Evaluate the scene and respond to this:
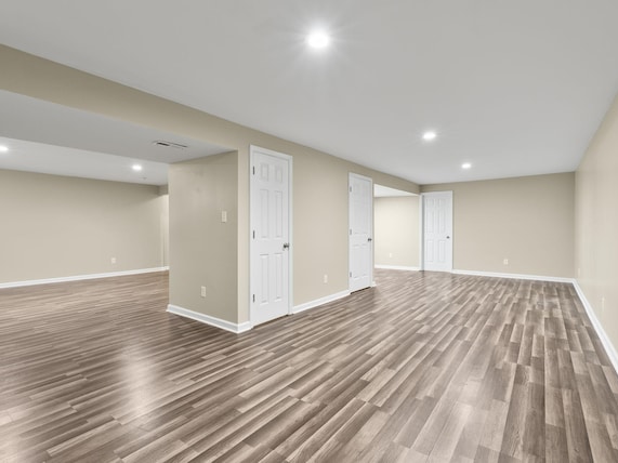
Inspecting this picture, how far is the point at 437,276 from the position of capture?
7.48 metres

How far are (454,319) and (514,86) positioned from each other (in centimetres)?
276

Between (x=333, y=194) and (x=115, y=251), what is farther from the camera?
(x=115, y=251)

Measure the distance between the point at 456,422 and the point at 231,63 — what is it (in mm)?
2842

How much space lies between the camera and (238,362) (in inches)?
108

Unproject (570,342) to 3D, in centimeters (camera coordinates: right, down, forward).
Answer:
(272, 115, 317)

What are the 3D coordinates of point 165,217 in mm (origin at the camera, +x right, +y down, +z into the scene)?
(-4138, -390, 8891)

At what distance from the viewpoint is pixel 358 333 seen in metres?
3.47

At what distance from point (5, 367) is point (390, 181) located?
655 cm

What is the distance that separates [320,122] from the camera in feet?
11.5

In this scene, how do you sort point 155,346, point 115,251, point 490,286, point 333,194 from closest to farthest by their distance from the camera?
point 155,346
point 333,194
point 490,286
point 115,251

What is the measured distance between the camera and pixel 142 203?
27.8ft

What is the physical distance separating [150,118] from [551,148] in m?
5.40

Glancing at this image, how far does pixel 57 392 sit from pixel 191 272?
197 centimetres

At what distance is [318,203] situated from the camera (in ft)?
15.7

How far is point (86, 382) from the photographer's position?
2441mm

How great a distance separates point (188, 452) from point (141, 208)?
807cm

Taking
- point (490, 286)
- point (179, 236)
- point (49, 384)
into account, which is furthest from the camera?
point (490, 286)

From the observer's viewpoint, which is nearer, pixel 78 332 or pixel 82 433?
pixel 82 433

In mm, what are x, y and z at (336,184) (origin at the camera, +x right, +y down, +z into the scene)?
(457, -789, 5144)

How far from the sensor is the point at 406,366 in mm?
2646

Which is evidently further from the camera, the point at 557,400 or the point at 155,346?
the point at 155,346

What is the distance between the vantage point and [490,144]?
4.38 m
